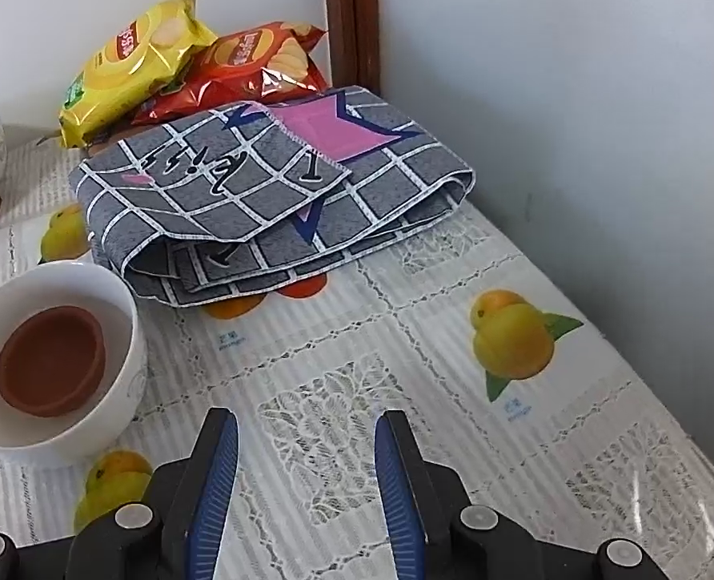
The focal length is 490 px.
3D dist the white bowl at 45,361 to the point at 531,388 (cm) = 28.0
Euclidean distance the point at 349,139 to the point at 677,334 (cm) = 32.3
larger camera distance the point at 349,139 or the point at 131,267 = point at 349,139
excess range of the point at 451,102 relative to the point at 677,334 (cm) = 16.9
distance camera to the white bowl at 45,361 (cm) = 23.8
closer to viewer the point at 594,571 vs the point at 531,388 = point at 594,571
